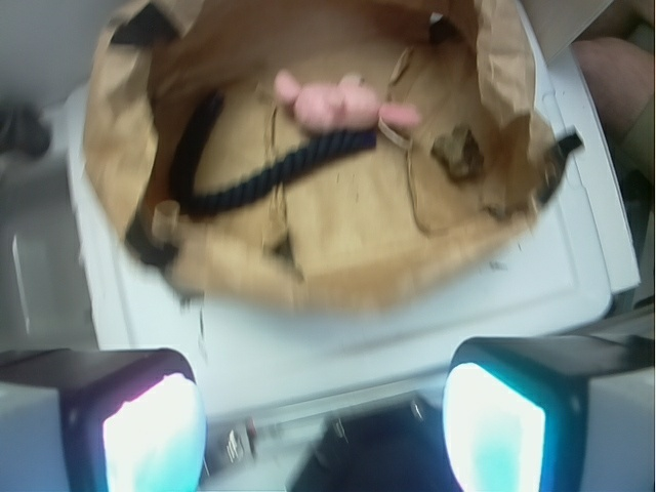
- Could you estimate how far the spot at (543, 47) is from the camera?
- About 26 cm.
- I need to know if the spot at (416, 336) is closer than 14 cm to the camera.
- No.
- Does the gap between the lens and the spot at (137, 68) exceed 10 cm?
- Yes.
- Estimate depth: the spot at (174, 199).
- About 26 cm.
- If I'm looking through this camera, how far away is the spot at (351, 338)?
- About 26 cm.
